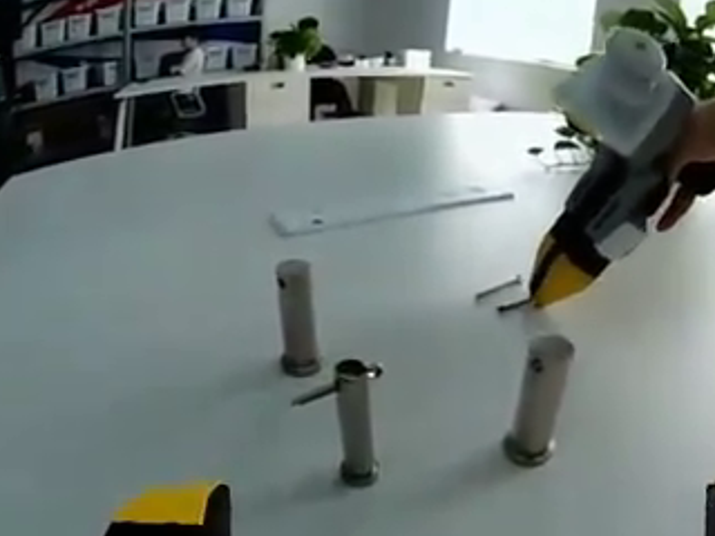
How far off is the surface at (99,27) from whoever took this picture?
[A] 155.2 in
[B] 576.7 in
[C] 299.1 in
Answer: A
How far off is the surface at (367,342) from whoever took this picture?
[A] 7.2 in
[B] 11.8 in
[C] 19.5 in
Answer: B
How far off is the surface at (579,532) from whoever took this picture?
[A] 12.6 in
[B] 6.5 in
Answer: B
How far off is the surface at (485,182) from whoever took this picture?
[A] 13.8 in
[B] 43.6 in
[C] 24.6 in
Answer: C
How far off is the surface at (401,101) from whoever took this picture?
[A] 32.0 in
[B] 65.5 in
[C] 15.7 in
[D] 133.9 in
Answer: D
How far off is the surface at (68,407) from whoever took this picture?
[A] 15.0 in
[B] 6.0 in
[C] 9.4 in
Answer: C
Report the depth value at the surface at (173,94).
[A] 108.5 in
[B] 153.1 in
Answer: B
